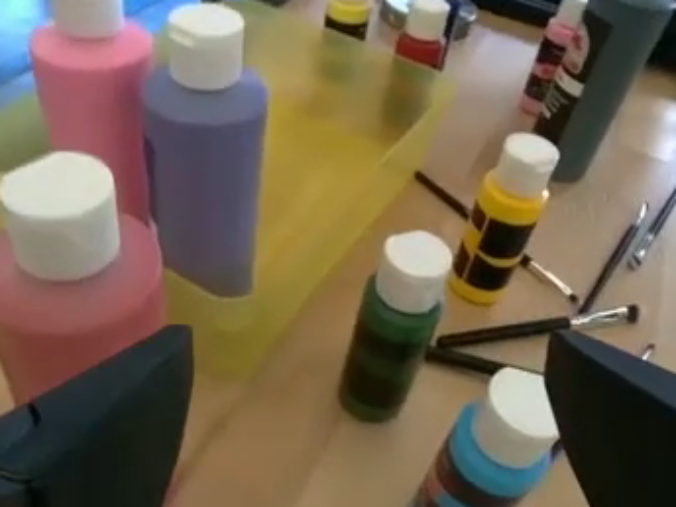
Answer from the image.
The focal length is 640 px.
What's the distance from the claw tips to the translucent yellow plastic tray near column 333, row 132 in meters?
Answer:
about 0.386m
